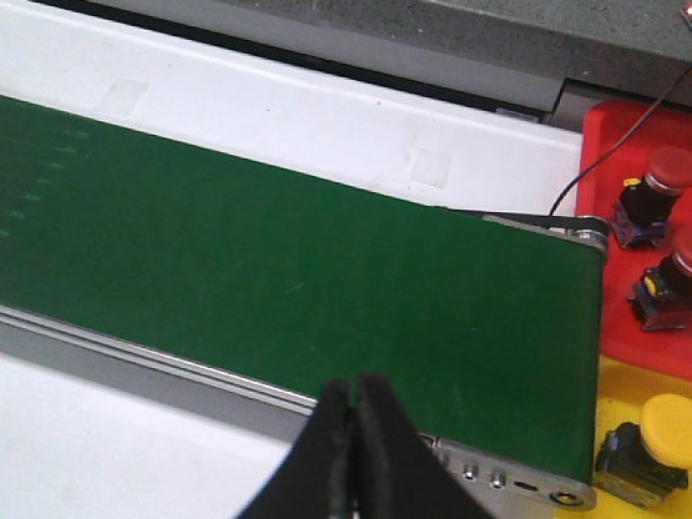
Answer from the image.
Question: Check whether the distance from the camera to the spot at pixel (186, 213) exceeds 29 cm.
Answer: yep

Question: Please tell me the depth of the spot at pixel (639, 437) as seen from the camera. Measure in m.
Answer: 0.32

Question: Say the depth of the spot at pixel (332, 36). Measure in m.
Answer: 0.55

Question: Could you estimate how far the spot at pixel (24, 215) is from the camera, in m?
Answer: 0.37

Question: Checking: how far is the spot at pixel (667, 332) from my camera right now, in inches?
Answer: 17

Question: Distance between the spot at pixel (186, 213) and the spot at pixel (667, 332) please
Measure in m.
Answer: 0.33

